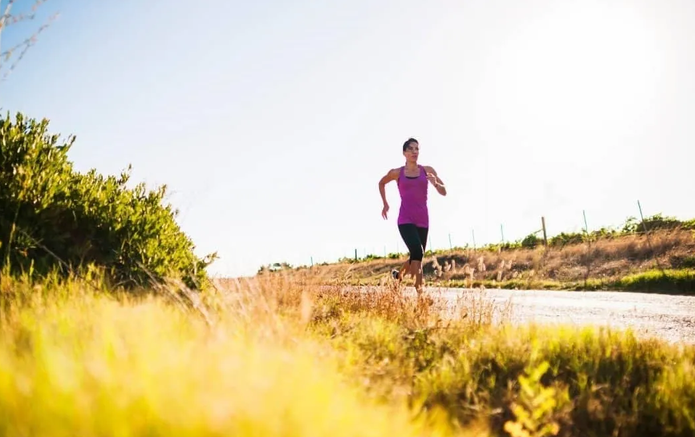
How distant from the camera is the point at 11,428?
3.40 ft

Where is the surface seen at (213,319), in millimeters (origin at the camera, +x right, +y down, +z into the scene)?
(-871, 648, 2739)

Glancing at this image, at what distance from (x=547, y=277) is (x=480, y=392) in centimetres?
1460

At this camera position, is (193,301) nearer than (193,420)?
No

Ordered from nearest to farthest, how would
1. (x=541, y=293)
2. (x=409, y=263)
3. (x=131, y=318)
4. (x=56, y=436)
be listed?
(x=56, y=436) → (x=131, y=318) → (x=409, y=263) → (x=541, y=293)

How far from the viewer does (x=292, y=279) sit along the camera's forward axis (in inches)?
185

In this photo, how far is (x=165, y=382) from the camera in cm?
130

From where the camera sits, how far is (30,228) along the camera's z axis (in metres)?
3.59

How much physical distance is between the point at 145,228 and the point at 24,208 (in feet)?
3.74

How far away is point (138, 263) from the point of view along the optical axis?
3.89 meters

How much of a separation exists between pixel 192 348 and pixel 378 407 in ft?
2.83

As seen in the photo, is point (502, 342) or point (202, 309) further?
point (502, 342)

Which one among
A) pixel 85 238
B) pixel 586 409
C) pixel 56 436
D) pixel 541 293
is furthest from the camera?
pixel 541 293

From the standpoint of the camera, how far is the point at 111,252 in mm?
4202

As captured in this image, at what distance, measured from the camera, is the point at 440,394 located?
8.94 feet

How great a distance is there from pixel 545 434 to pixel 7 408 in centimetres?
249

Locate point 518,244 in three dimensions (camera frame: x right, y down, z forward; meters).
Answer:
(10.15, 1.50, 26.33)

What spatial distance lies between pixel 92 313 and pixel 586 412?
279 centimetres

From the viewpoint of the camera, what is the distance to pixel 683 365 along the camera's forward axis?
2893 mm

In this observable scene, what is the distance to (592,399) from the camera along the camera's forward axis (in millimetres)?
2614

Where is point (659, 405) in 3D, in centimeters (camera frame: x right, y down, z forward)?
(175, 105, 256)

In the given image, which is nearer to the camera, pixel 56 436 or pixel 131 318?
pixel 56 436

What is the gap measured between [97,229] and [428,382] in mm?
3529
